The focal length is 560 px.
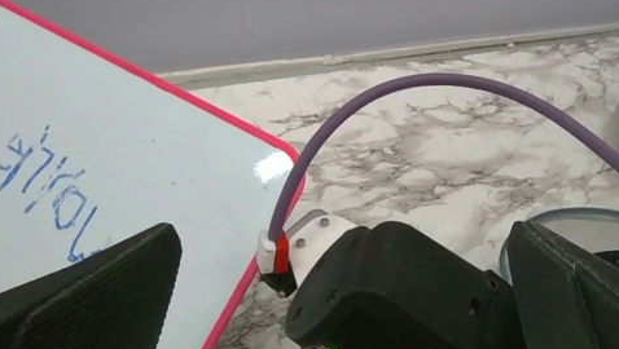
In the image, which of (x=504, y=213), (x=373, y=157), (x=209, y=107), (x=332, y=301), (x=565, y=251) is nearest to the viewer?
(x=565, y=251)

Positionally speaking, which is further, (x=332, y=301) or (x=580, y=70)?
(x=580, y=70)

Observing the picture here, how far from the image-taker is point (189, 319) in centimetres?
34.5

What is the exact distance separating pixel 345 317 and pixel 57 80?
298 mm

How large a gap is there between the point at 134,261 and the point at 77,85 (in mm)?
316

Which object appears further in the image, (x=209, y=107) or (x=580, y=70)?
(x=580, y=70)

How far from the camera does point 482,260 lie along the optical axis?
0.520 meters

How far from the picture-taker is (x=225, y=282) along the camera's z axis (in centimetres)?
34.6

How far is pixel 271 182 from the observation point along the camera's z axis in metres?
0.355

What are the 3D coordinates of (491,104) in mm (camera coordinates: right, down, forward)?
(226, -87, 673)

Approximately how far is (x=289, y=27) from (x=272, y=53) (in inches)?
1.63

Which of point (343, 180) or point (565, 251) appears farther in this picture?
point (343, 180)

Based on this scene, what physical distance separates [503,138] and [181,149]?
1.316 feet

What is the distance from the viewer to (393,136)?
0.627m

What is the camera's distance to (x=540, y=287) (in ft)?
0.387

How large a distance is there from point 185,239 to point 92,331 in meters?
0.255

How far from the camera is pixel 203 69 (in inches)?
27.02

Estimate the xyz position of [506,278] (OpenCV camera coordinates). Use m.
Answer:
(0.184, 0.097, 0.506)

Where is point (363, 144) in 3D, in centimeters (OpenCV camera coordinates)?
(6.0, -3.4, 61.6)

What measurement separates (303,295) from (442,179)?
1.214 feet

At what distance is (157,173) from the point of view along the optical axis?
374 mm

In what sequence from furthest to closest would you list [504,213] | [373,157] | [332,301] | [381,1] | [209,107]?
[381,1]
[373,157]
[504,213]
[209,107]
[332,301]

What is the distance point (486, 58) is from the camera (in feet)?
2.420
